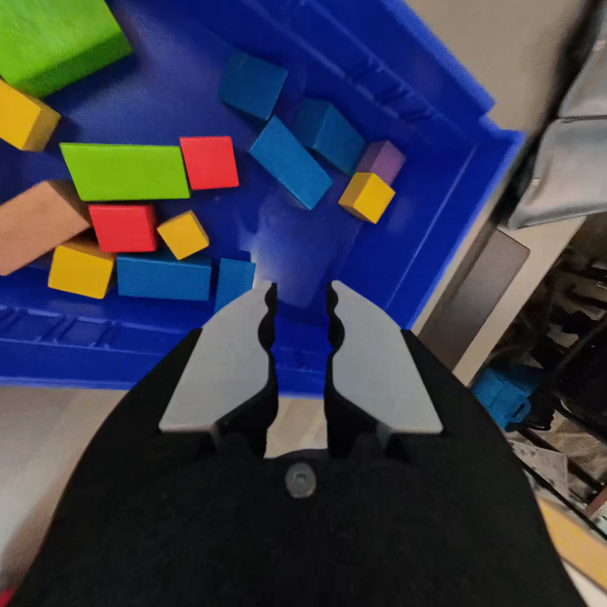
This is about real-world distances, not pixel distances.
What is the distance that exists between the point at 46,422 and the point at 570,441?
4.682m

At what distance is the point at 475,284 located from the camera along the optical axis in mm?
351

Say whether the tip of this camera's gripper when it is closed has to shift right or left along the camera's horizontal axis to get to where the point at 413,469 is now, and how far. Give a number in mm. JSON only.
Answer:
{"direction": "right", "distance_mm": 23}

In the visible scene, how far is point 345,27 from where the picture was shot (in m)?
0.120

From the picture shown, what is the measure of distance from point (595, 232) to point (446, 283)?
6.682ft

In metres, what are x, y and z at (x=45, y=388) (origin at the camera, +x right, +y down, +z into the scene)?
(-0.224, 0.074, 0.221)

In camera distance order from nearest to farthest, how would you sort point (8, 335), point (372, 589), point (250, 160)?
point (372, 589)
point (8, 335)
point (250, 160)

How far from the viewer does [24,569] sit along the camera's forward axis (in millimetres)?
290

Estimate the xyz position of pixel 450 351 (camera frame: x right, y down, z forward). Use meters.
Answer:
(0.227, 0.074, 0.394)

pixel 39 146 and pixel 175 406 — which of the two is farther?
pixel 39 146

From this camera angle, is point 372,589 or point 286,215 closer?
point 372,589

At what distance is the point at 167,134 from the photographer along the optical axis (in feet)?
0.579

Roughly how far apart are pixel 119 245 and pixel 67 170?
0.060 meters

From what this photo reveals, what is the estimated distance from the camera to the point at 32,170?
0.163 m

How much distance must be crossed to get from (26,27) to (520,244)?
0.485 metres

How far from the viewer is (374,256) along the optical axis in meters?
0.233

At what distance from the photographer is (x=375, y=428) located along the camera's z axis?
6.4 centimetres

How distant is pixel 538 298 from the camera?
1594mm

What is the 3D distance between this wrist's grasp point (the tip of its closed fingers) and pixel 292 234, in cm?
10.8

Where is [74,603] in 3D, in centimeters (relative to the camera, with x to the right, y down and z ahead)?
(-3.2, 4.2, 3.6)

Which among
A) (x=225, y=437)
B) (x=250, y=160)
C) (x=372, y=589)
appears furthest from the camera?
(x=250, y=160)

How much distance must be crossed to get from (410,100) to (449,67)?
0.100 feet

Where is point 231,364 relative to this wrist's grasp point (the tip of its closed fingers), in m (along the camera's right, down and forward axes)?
(-0.022, 0.029, -0.064)

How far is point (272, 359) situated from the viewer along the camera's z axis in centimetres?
8.0

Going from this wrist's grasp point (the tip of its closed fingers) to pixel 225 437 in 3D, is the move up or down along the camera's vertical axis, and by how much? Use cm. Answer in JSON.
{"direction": "down", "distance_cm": 4.1}

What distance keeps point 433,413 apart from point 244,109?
0.203 m

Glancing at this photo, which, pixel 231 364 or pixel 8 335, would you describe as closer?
pixel 231 364
